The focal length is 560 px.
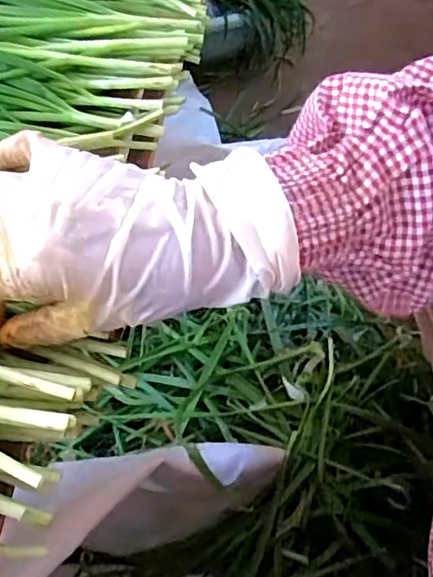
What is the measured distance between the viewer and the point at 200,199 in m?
0.231

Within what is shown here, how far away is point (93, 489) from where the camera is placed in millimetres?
329

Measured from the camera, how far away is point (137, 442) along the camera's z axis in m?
0.571

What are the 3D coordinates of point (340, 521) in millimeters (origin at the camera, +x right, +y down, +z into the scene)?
(103, 200, 510)

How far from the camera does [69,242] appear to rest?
0.705 feet

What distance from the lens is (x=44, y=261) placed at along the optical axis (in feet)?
0.696

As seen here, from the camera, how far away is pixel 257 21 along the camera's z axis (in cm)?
95.4

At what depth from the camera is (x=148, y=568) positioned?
0.537 meters

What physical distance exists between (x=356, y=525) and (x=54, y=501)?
299 mm

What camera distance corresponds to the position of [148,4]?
383 mm

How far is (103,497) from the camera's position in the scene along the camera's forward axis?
32.7 centimetres

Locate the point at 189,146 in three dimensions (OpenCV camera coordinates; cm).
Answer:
(-3.4, -15.9, 61.5)

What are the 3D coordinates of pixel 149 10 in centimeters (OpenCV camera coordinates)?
(-4.9, -19.7, 38.5)
